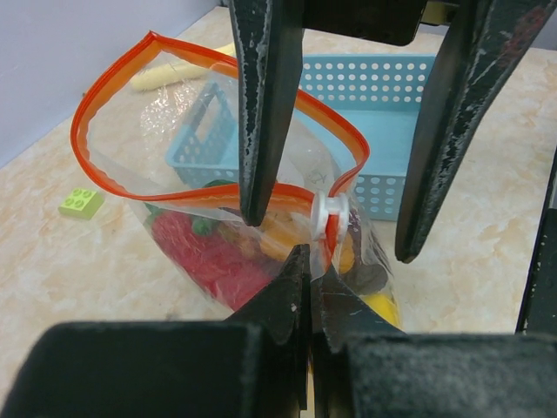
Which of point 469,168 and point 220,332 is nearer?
point 220,332

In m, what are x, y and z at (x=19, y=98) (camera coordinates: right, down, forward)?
(-0.403, -0.172, 0.618)

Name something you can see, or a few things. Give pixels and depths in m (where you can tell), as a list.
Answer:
- zipper (153, 39)
- slider (328, 209): 0.112 m
- blue basket (379, 96): 0.506 m
- food (204, 258)
- zip-top bag (186, 131)

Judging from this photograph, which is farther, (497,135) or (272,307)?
(497,135)

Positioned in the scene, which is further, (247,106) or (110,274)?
(110,274)

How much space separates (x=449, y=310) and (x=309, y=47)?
20.38 inches

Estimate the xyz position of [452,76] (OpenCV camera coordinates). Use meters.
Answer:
(0.040, -0.031, 0.084)

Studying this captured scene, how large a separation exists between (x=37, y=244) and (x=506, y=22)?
537 millimetres

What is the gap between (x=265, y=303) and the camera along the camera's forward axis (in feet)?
0.296

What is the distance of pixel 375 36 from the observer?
0.132m

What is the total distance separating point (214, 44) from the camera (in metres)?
0.735

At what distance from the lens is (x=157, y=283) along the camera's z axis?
412 millimetres

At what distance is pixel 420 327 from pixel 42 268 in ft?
1.386

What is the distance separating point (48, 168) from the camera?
0.576 meters

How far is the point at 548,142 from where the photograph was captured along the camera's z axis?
43.4 centimetres

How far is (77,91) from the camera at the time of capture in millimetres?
689

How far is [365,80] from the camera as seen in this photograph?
1.614 ft

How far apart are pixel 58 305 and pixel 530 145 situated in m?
0.574
